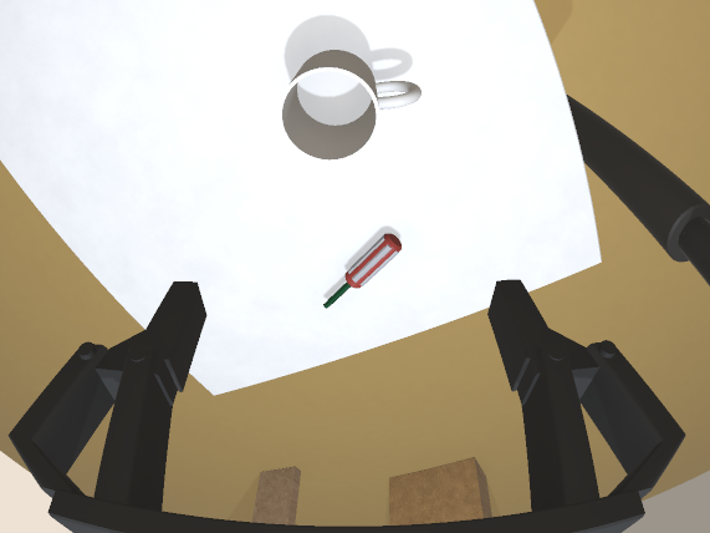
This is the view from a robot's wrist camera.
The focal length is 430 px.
[request] Can you tell how far the point at (652, 480) is from the camera in centimeters?
[reply] 6.5
[request] Can you tell how far the point at (553, 161) is from the camera in centimeters?
[reply] 42.2
[request] Can you tell how far the screwdriver at pixel (368, 265) is from the camera in centimeters?
[reply] 47.7
